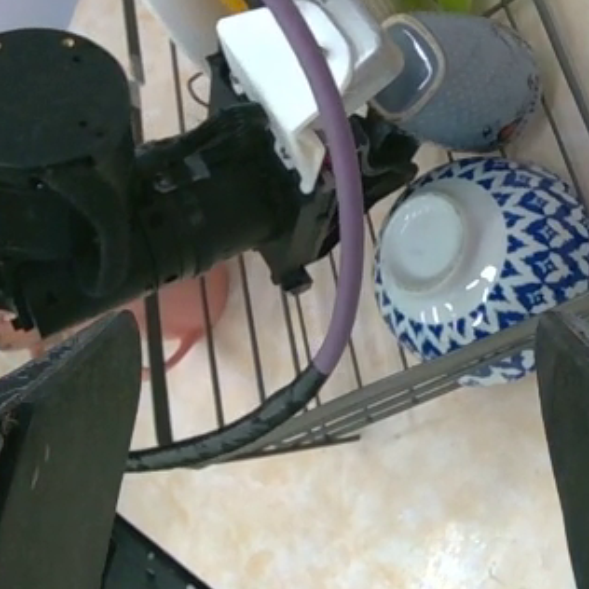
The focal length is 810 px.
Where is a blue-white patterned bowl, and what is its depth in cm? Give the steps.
Pixel: (489, 235)
Edge pixels: (377, 292), (578, 199)
Span in pixels = √((578 - 377)² + (292 - 199)²) = 221 px
Physical span ≈ 10.5 cm
Distance = focal length · physical span / span in pixels = 810 · 10.5 / 221 = 38.5 cm
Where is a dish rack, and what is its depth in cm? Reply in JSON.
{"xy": [263, 338], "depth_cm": 52.6}
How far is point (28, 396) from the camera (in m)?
0.099
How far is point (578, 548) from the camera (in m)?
0.121
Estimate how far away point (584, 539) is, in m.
0.118
